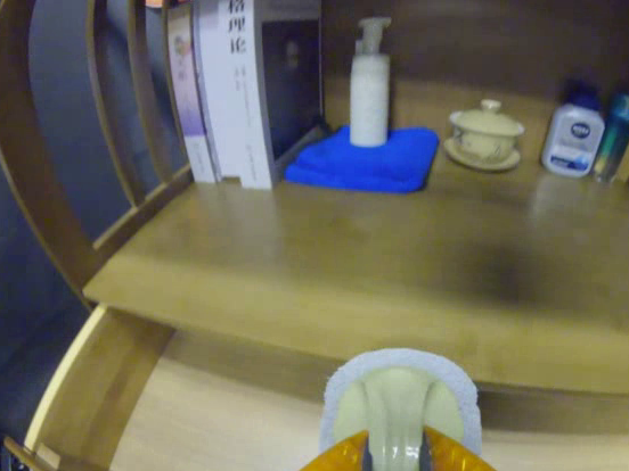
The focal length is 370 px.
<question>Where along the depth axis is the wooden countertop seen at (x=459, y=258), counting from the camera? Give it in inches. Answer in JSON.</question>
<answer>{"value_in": 10}</answer>
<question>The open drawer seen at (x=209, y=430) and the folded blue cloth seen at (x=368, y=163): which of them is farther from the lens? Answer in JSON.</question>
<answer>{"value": "folded blue cloth"}</answer>
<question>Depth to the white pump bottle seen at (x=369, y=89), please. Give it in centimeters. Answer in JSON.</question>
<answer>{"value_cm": 38}</answer>
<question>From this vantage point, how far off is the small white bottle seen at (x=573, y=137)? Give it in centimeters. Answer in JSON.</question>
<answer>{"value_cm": 33}</answer>
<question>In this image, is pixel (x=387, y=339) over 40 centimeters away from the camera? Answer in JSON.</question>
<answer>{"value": false}</answer>
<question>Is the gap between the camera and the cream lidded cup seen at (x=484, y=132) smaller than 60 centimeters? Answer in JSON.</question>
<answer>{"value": true}</answer>
